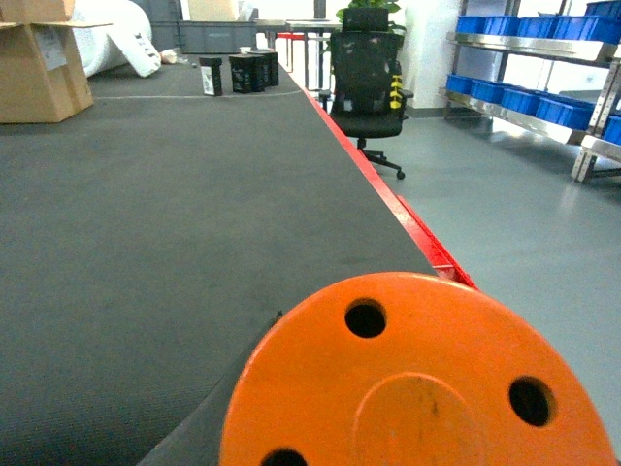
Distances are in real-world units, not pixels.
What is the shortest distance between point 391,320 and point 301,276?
41.6cm

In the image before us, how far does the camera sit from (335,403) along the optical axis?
7.0 cm

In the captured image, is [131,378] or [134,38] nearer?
[131,378]

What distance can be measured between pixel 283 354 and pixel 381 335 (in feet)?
0.065

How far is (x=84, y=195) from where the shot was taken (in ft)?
2.272

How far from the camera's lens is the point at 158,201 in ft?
2.223

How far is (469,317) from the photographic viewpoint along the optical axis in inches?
3.06

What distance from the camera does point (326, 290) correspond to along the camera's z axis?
82mm

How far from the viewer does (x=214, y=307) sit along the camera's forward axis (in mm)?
438

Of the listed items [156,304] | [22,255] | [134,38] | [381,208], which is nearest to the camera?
[156,304]

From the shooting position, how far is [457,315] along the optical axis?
0.079m

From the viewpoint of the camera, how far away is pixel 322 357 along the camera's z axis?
75 millimetres

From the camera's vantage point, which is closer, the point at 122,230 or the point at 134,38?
the point at 122,230

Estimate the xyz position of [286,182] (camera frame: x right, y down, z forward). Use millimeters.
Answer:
(-60, -118, 765)

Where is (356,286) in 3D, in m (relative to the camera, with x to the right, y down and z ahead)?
(0.008, 0.010, 0.084)

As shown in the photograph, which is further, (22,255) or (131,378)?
(22,255)

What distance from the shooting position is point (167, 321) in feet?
1.370

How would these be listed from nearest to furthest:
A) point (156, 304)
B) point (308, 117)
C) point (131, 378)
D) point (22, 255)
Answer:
1. point (131, 378)
2. point (156, 304)
3. point (22, 255)
4. point (308, 117)

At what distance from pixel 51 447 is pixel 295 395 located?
0.339 meters

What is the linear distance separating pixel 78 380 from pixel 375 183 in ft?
1.881

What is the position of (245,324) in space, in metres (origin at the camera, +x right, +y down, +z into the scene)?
(-0.077, 0.088, 0.416)

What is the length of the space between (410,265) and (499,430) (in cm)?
45.6

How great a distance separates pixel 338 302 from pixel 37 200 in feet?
2.535
